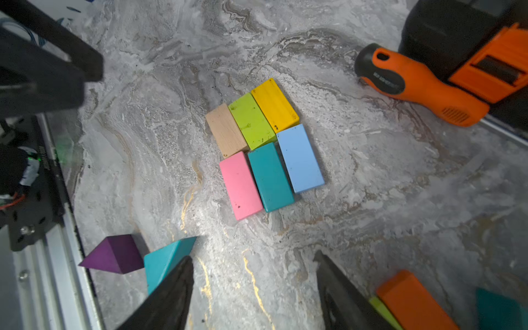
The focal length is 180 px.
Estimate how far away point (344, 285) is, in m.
0.081
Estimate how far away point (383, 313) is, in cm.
10.9
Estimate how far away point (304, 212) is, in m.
0.137
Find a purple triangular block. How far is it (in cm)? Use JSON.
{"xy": [123, 260], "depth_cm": 16.9}
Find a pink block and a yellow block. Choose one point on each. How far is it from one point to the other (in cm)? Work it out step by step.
Pink block: pixel (246, 203), depth ≈ 14.6 cm
Yellow block: pixel (275, 107), depth ≈ 15.8 cm
Difference in the image plane ≈ 7.8 cm
Depth difference = 15.8 - 14.6 = 1.2 cm
Straight-line distance = sqrt(difference in the image plane^2 + depth difference^2) = sqrt(7.8^2 + 1.2^2) = 7.9 cm
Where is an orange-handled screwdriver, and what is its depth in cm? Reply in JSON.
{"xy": [400, 77], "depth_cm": 12.8}
